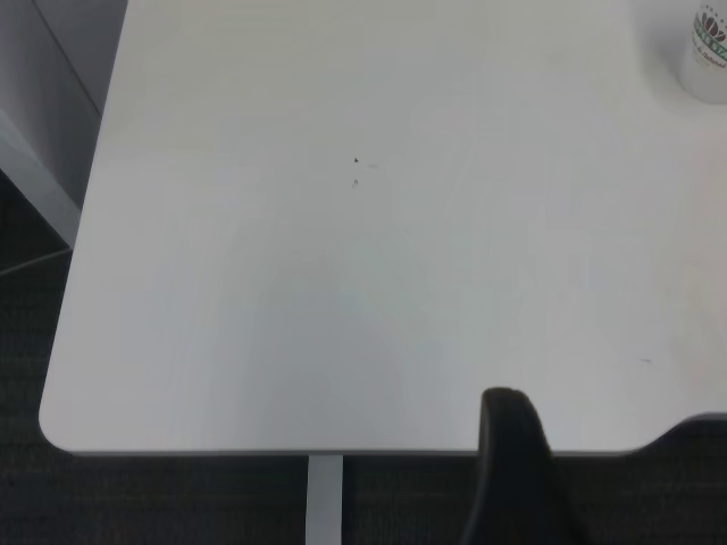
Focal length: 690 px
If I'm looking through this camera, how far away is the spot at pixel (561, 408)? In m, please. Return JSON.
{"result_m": 0.486}

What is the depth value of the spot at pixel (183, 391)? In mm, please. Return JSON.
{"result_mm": 505}

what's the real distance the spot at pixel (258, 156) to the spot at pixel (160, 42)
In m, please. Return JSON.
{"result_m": 0.164}

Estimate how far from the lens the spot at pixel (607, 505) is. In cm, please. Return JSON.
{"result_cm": 127.4}

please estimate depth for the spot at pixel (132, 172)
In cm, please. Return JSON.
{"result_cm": 59.0}

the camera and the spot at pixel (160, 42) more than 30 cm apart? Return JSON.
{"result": true}

